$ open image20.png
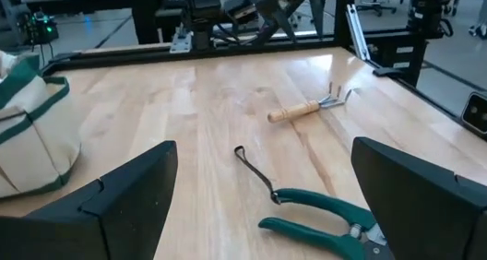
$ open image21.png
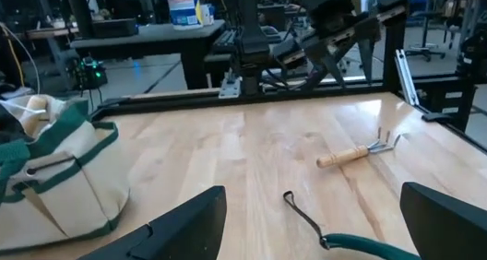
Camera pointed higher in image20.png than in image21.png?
no
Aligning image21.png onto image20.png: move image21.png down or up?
up
